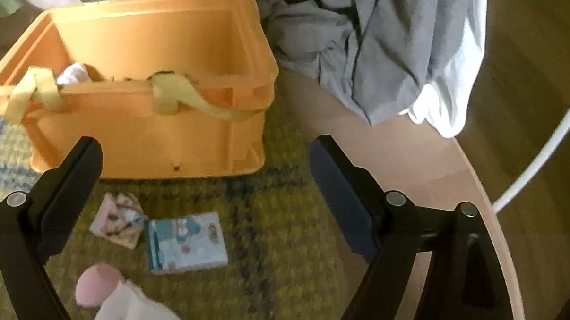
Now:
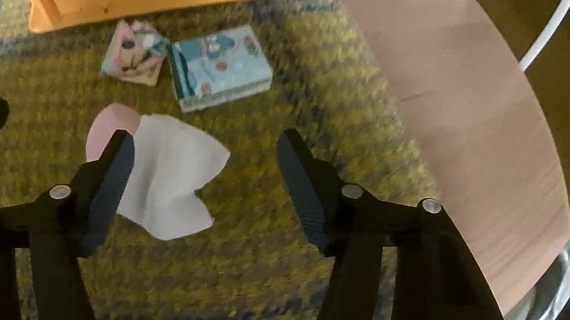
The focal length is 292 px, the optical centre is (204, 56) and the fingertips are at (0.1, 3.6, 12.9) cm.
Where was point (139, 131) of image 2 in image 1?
[114, 294]
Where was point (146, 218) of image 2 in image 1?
out of view
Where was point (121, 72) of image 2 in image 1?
[106, 236]
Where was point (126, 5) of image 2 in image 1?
[115, 171]
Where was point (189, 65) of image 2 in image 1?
[160, 244]
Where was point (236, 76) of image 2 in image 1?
[197, 259]
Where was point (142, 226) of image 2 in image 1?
out of view
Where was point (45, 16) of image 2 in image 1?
[44, 161]
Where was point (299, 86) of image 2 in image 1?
[254, 261]
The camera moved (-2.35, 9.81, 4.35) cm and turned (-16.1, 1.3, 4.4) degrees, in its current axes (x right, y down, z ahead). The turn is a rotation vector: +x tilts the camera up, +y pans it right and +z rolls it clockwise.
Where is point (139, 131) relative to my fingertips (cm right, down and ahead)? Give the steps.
Same point in image 1: (114, 294)
Lens distortion: too large to triangulate
Depth ~ 18.2 cm
Right of the camera ~ -4.3 cm
Down from the camera ~ 4.9 cm
From the fingertips = (right, down, depth) - fingertips = (-4.3, 4.9, 18.2) - (0.1, 3.6, 12.9) = (-4.4, 1.3, 5.3) cm
Between the fingers? no
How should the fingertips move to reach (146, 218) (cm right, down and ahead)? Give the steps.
Same point in image 1: out of view, so can't triangulate
Depth ~ 15.5 cm
Right of the camera ~ -3.6 cm
Down from the camera ~ 9.8 cm
From the fingertips = (right, down, depth) - fingertips = (-3.6, 9.8, 15.5) - (0.1, 3.6, 12.9) = (-3.7, 6.2, 2.6) cm
Between the fingers? no
